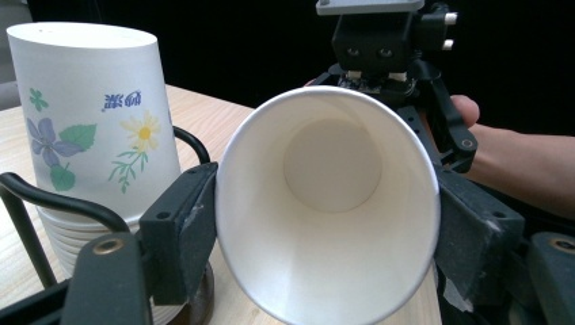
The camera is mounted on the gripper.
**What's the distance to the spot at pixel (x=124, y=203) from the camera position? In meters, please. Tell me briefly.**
The spot at pixel (x=124, y=203) sits 0.138 m from the camera.

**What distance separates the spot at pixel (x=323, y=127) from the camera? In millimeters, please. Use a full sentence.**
The camera sees the spot at pixel (x=323, y=127) at a depth of 113 mm.

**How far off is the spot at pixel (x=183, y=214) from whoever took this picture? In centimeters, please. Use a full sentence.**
The z-distance from the camera to the spot at pixel (x=183, y=214) is 7.0 cm.

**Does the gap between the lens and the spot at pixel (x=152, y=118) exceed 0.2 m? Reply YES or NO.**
NO

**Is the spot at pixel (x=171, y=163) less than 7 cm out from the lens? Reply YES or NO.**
NO

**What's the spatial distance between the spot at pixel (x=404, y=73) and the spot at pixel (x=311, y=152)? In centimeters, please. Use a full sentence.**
Measured in 3D, the distance from the spot at pixel (x=404, y=73) to the spot at pixel (x=311, y=152) is 10.7 cm.

